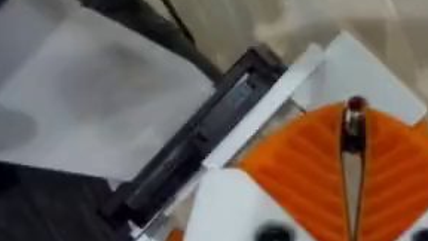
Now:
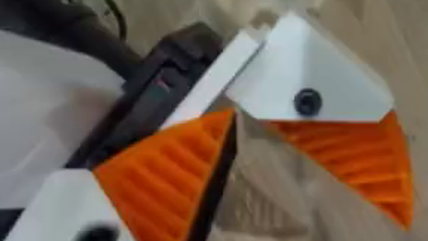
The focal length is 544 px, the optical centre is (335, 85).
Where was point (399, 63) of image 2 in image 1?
[415, 91]
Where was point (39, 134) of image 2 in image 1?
[154, 119]
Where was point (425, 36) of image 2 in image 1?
out of view
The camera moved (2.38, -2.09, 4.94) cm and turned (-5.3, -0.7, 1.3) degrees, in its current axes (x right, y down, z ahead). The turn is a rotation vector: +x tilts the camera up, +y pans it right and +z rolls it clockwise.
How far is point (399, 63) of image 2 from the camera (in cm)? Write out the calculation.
Same point in image 1: (415, 91)
Lens distortion: small
With the camera's turn undone = (415, 91) rotated by (5.3, 0.7, -1.3) degrees = (422, 39)
Disparity in y = 39 - 63 = -24 px
Pixels from centre = 39 - 85 = -46 px
Depth = (focal length * move down - pixels from centre * move ahead) / disparity = (544 * (-2.09) - (-46) * 4.94) / (-24) = (-1136.96 - (-227.24)) / (-24) = -909.72 / (-24) = 37.9 cm
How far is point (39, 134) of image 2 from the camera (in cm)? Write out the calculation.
Same point in image 1: (154, 119)
Lens distortion: small
With the camera's turn undone = (154, 119) rotated by (5.3, 0.7, -1.3) degrees = (162, 73)
Disparity in x = 162 - 39 = 123 px
Pixels from centre = 162 - 335 = -173 px
Depth = (focal length * move right - pixels from centre * move ahead) / disparity = (544 * 2.38 - (-173) * 4.94) / 123 = (1294.72 - (-854.62)) / 123 = 2149.34 / 123 = 17.5 cm
